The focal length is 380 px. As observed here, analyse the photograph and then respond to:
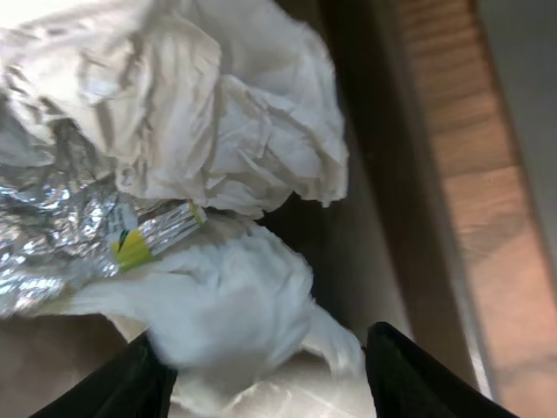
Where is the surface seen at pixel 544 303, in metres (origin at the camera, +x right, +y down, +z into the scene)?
(0.083, 0.030, 0.119)

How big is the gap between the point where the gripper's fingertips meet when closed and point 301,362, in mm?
23

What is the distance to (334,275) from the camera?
11.2 centimetres

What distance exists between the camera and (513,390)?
4.70 inches

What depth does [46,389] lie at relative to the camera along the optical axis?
0.353 feet

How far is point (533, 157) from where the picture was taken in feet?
0.363

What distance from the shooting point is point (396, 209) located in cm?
10.7

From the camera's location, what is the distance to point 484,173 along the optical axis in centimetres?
11.7

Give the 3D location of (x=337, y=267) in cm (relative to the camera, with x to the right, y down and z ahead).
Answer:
(1.7, 1.7, 11.2)

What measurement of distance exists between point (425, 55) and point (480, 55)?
1.7 cm

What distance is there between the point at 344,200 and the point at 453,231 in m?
0.030

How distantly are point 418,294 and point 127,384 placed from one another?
0.261 feet

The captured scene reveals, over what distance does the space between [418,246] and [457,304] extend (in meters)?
0.018

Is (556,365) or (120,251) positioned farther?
(556,365)

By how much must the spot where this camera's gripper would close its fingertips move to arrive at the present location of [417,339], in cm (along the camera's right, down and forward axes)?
(4.5, 0.5, 1.8)

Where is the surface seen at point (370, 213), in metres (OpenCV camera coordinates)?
(0.027, 0.001, 0.111)

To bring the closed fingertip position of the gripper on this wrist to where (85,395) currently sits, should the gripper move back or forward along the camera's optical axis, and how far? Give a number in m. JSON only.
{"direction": "back", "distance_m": 0.036}

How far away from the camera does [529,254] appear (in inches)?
4.66

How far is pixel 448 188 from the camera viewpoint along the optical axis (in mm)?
116

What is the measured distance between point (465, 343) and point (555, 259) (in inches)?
1.62

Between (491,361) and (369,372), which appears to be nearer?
(369,372)

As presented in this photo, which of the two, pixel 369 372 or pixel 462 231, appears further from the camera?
pixel 462 231

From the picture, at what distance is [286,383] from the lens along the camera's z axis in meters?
0.111

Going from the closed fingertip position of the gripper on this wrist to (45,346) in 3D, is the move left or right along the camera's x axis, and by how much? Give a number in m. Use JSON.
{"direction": "left", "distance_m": 0.064}

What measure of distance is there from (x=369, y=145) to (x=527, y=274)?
2.56 inches
